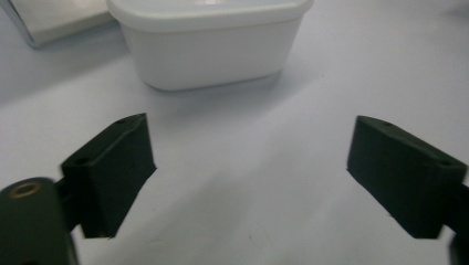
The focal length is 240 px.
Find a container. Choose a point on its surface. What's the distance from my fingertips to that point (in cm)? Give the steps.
Where the fingertips would meet: pixel (256, 136), depth: about 11.2 cm
Container: pixel (204, 42), depth: about 14.2 cm
Forward = object depth - fingertip depth = 14.2 - 11.2 = 3.0 cm
Right of the fingertips: about -2.8 cm
Down from the fingertips: about -5.5 cm
Total distance = sqrt(forward^2 + right^2 + down^2) = sqrt(3.0^2 + (-2.8)^2 + (-5.5)^2) = 6.9 cm
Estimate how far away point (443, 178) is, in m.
0.062
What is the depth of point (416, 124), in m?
0.180
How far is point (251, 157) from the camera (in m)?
0.152
